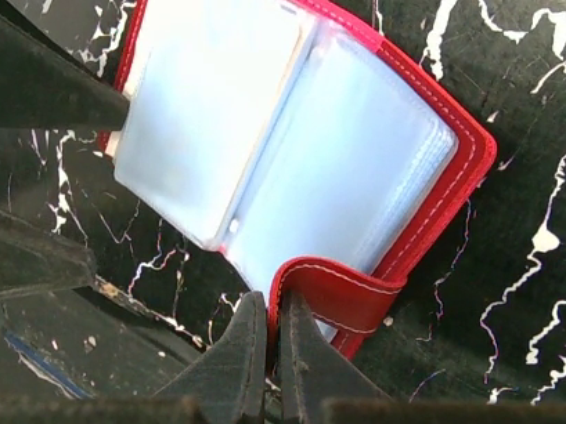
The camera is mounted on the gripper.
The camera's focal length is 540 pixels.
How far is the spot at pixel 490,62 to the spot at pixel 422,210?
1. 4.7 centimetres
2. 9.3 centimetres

1

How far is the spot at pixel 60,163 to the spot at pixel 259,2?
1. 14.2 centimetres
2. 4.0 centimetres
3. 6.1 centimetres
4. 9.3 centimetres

1

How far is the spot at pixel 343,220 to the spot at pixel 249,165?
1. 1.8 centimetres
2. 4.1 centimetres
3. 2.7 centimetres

2

